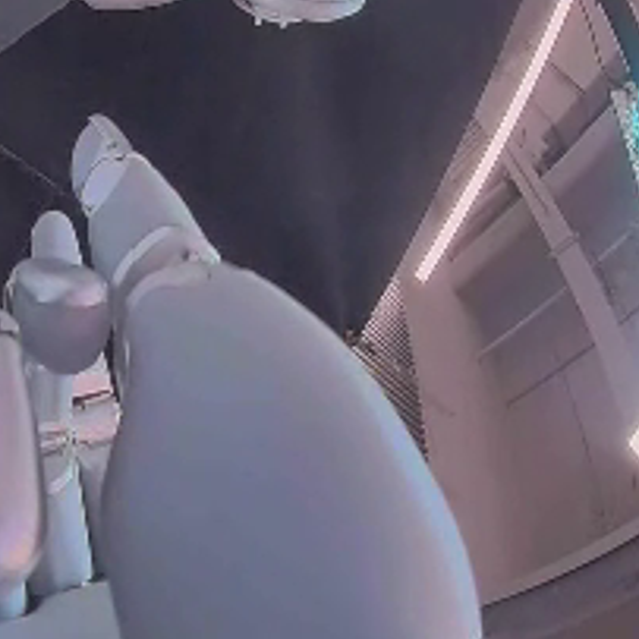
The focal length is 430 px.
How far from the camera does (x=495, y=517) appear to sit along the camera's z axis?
7.596ft

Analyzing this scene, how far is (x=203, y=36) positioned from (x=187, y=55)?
51 mm

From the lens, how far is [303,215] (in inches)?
46.25

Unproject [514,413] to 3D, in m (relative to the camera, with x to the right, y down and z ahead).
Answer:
(1.373, 0.497, 2.889)

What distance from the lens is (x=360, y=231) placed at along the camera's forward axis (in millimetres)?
1267

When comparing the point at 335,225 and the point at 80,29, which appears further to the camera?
the point at 335,225

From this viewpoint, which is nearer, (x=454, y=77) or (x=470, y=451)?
(x=454, y=77)

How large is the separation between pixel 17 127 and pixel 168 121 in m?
0.365

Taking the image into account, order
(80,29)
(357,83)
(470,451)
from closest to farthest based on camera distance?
(80,29) → (357,83) → (470,451)

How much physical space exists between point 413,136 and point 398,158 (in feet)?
0.223

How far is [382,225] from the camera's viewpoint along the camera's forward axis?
1285 mm

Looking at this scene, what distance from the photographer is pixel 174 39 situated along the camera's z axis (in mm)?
850

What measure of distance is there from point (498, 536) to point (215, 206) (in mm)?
2139

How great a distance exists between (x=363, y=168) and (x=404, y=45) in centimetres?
28.8

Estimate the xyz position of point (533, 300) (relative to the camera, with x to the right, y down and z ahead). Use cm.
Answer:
(144.9, -9.9, 279.6)

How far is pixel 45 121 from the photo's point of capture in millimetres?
800

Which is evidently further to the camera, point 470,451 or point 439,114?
point 470,451

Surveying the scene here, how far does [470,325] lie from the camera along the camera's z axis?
297.9 cm

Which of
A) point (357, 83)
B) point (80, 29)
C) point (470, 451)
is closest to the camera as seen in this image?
point (80, 29)

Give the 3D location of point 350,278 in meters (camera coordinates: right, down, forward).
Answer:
(0.098, -0.100, 1.333)

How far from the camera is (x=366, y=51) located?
1033 mm

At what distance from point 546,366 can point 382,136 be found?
2.199 meters

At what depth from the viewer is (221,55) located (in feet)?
2.975
